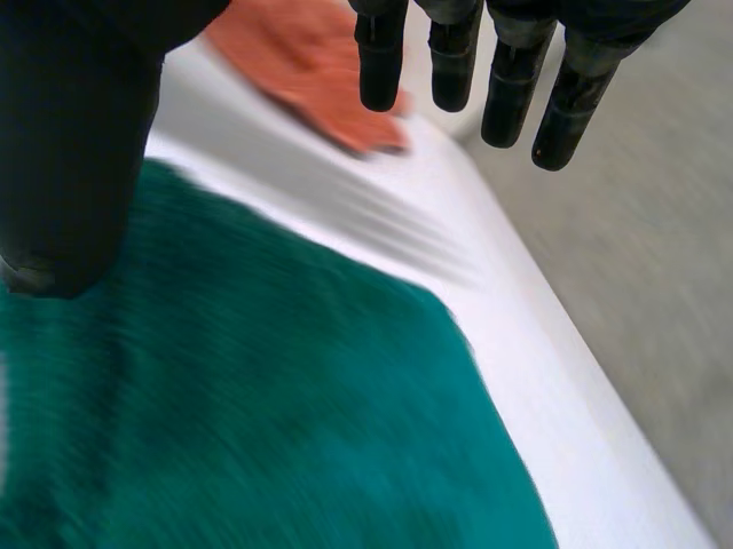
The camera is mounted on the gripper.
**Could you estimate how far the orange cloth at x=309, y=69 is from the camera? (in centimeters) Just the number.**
41.7

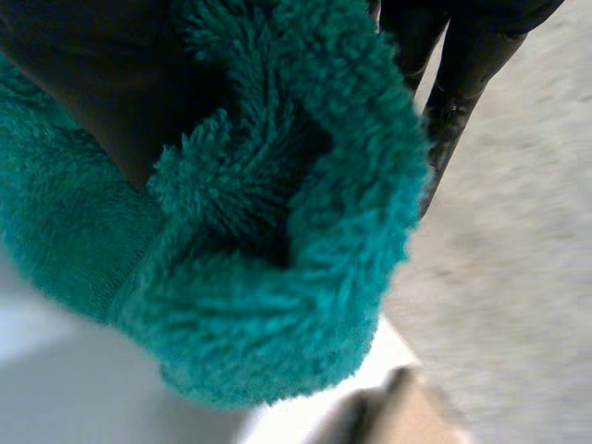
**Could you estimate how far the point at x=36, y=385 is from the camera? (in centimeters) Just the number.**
13.3

